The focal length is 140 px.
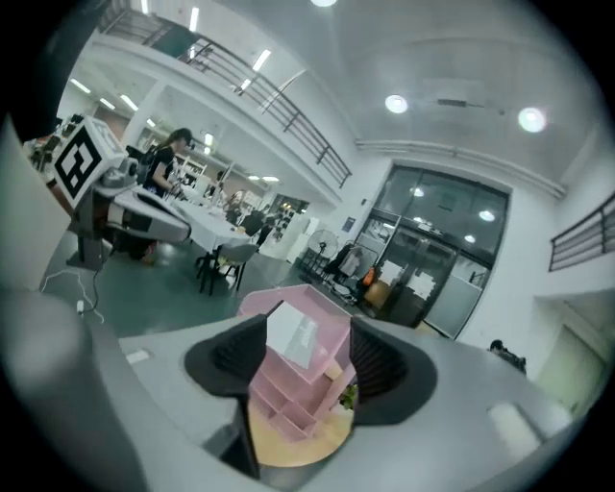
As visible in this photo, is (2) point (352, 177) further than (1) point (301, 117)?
Yes

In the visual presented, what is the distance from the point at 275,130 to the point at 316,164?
4.689 feet

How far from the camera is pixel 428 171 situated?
325.5 centimetres

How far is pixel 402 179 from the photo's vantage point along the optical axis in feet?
12.366

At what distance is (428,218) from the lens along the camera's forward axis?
3.067m

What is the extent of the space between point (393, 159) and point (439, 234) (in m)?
2.713

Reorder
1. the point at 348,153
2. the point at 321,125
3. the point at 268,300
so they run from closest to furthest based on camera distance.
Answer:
the point at 268,300 → the point at 321,125 → the point at 348,153

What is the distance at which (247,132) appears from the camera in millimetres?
2341

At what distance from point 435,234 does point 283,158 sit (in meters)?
4.072

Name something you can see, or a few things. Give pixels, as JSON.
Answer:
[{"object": "translucent pink plastic desk organizer", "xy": [289, 385]}, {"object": "white rectangular notebook", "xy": [293, 337]}]

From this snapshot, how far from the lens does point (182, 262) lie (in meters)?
1.761

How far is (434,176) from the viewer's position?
122.26 inches

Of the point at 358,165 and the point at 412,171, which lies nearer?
the point at 412,171

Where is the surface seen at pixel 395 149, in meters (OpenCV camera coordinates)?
(2.626, -2.920, 3.526)

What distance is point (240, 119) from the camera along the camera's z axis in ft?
6.933

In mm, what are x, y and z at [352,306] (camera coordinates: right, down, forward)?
(1128, 1597, 3531)

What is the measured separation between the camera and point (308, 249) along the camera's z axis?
15.094ft

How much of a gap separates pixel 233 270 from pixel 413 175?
5.288 meters
